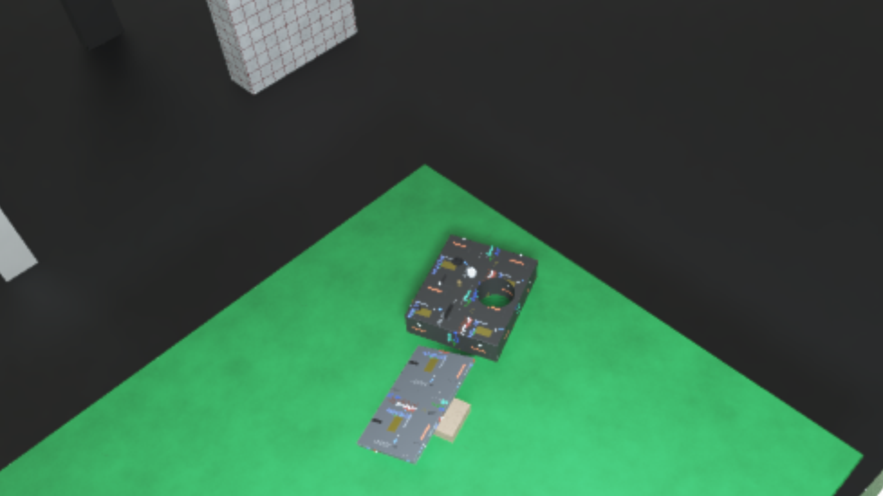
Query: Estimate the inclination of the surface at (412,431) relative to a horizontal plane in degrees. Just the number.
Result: 16
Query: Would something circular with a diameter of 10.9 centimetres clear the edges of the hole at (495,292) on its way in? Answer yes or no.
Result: No
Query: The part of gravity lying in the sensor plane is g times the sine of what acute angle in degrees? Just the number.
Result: 41
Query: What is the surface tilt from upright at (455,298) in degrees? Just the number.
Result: 88
